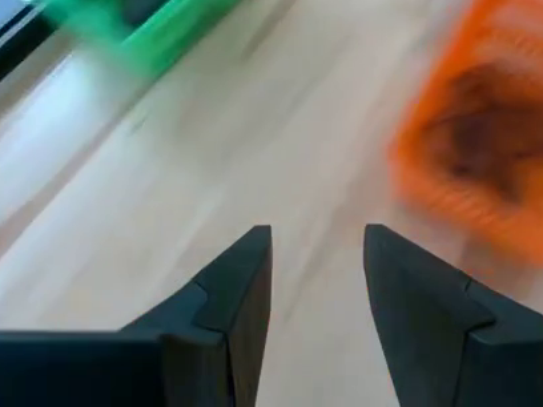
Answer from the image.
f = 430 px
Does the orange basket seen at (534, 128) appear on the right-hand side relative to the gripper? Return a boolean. true
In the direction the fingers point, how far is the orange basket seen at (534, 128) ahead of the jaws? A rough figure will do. Estimated 17 cm.
